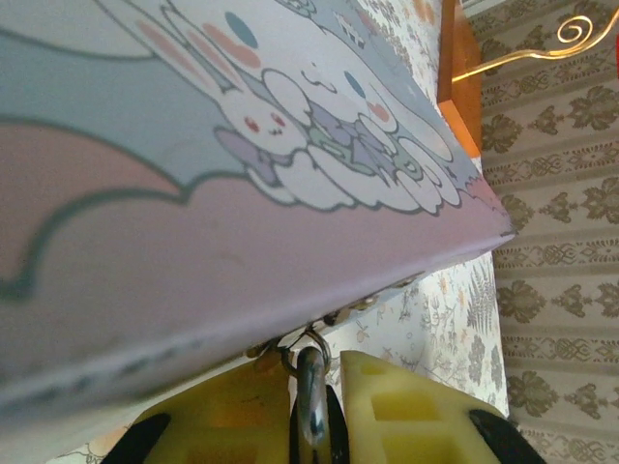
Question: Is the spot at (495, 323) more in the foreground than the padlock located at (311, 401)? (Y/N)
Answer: N.

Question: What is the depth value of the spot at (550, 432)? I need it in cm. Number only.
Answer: 55.5

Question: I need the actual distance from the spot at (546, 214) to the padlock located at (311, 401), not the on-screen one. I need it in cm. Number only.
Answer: 63.9

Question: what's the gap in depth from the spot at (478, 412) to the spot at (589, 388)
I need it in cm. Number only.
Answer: 47.0

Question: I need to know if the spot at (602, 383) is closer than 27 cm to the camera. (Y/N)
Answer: N.

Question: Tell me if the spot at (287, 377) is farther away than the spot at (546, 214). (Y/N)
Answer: N.

